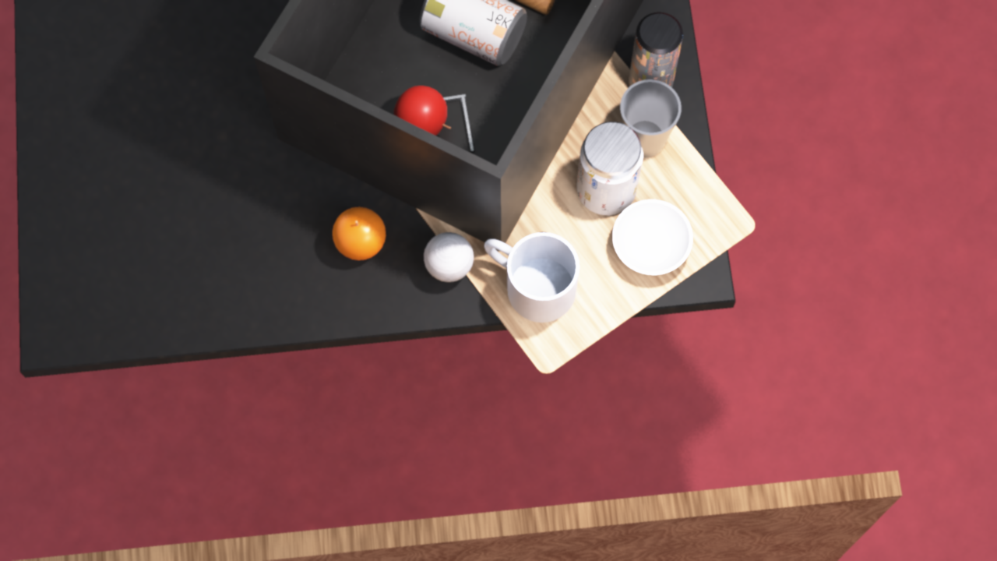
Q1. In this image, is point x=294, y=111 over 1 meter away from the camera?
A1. yep

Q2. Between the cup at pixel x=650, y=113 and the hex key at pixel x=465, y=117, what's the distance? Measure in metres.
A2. 0.22

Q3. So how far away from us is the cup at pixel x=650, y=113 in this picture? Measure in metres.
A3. 2.11

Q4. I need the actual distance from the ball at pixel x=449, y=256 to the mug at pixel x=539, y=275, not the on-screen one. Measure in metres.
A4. 0.11

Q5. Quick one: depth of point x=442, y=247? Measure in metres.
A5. 2.02

